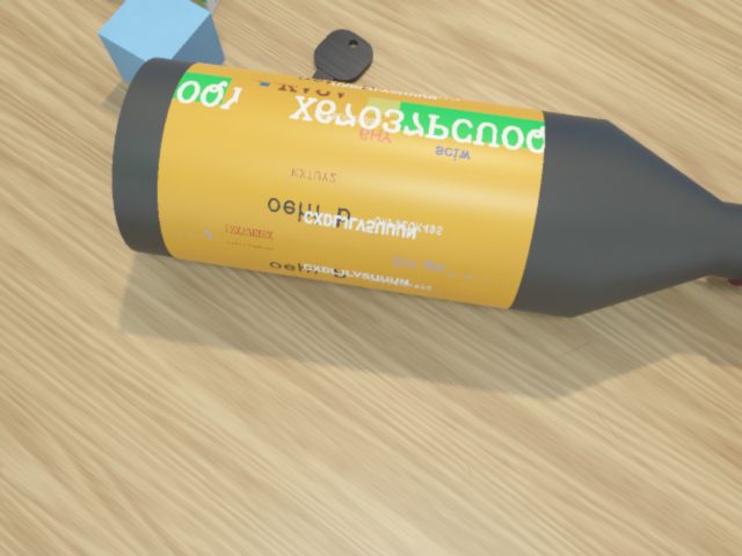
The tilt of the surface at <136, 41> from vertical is 90 deg.
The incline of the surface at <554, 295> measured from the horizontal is 73 deg.
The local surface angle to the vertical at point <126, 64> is 0 deg.
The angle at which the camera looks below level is 72 deg.
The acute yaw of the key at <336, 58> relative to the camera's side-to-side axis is 52 deg.
